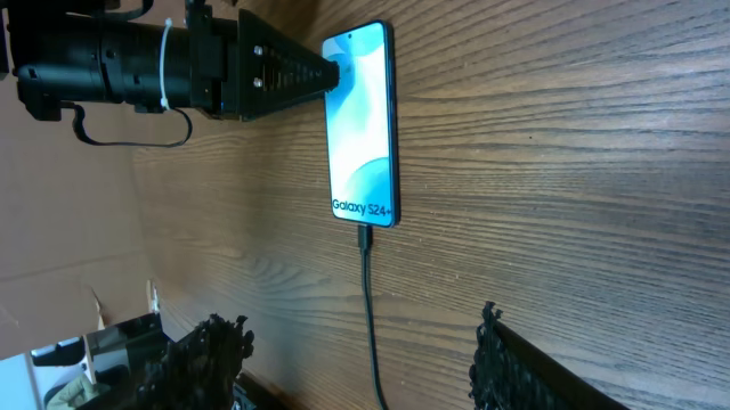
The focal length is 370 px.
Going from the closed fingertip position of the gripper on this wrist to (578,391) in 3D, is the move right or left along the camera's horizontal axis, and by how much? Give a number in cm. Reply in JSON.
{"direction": "right", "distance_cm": 3.5}

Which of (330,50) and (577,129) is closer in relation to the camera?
(577,129)

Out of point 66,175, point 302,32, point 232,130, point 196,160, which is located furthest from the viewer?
point 66,175

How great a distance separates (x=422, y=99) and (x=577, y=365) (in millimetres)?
198

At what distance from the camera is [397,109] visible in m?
0.283

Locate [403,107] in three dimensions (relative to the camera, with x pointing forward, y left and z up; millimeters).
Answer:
(279, -31, 72)

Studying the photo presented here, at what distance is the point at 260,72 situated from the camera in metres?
0.257

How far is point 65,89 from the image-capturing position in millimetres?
242

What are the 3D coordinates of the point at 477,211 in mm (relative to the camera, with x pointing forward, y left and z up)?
(251, -78, -6)

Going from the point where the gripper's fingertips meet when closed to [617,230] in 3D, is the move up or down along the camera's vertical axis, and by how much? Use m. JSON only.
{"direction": "up", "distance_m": 0.020}

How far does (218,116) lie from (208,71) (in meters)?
0.038

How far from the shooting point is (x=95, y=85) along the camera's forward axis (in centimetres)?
24.4

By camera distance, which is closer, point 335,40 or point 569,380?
point 569,380

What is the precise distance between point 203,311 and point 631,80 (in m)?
0.672

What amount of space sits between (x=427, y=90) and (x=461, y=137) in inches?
1.69

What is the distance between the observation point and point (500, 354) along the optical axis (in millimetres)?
81

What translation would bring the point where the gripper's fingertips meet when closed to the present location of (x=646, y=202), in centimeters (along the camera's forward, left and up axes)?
(9.0, -14.4, 3.5)

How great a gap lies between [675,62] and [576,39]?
0.150 ft

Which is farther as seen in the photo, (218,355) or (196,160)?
(196,160)

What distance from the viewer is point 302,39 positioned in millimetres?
346

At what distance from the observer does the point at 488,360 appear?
0.089 metres

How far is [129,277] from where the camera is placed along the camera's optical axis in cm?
82.3

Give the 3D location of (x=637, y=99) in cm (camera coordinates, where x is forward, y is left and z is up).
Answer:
(18.1, -13.6, 5.1)

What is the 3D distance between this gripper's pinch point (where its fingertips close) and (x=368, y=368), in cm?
29.2

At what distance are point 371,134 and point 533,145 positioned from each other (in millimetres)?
123

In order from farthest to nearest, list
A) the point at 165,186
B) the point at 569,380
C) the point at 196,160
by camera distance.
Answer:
the point at 165,186
the point at 196,160
the point at 569,380

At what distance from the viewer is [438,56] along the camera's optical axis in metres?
0.252
